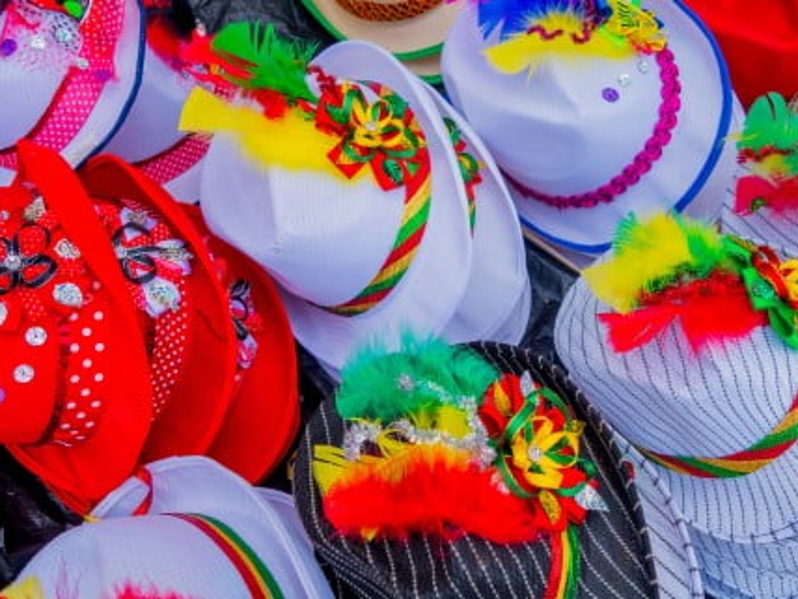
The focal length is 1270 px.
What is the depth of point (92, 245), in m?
0.85
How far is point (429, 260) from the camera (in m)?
0.94
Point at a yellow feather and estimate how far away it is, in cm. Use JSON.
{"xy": [261, 133], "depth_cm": 88.4}
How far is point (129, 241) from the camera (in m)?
0.91
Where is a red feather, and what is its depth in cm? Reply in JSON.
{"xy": [429, 502], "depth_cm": 70.3}
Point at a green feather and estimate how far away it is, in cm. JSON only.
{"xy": [411, 379], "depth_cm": 74.9}
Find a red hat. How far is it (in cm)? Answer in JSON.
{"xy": [168, 305], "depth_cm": 90.2}
